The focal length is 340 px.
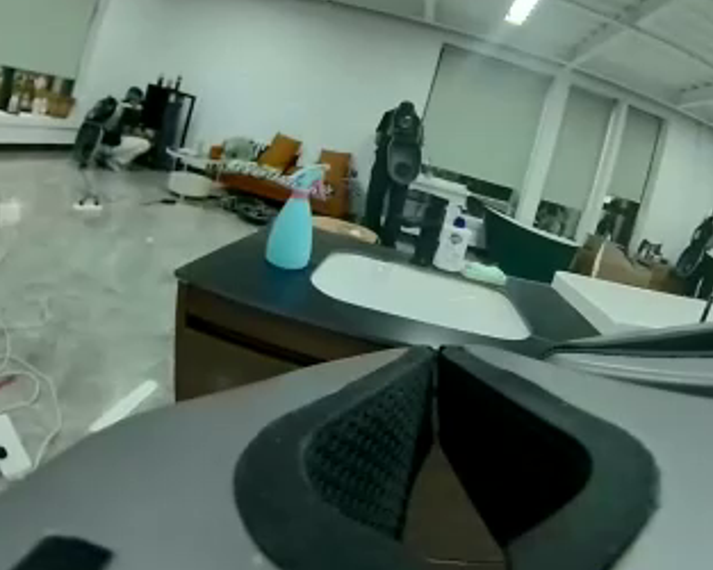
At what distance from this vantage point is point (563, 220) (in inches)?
156.02

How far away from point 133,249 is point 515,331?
91.25 inches

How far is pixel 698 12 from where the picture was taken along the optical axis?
4.156 ft

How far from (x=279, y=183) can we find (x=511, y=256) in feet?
8.551

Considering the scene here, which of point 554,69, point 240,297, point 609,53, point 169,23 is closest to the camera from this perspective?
point 240,297

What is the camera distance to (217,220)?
3.051 metres

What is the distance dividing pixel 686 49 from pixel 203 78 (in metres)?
5.737

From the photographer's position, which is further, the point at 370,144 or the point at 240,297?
the point at 370,144

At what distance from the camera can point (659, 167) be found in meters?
3.293

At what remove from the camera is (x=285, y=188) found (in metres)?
3.646

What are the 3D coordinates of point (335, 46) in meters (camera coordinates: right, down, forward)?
(-0.374, -2.860, 3.582)

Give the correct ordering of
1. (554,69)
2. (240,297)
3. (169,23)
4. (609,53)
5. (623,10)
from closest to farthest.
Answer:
(240,297)
(623,10)
(609,53)
(554,69)
(169,23)

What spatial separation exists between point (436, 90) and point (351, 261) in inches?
147.87

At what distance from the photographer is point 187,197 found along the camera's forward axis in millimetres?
3341

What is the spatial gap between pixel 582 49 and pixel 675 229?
9.646 feet

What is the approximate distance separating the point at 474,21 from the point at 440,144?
1.595 metres

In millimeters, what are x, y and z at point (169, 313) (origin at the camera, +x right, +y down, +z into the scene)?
(-915, 171, 1710)

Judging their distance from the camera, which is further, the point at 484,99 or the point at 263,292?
the point at 484,99

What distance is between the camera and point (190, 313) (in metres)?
0.553

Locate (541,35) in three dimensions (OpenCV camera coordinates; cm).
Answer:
(210.1, -284.6, 288.6)

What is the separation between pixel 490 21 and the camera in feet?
9.790

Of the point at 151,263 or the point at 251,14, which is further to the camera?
the point at 251,14

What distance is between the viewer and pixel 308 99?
3865mm
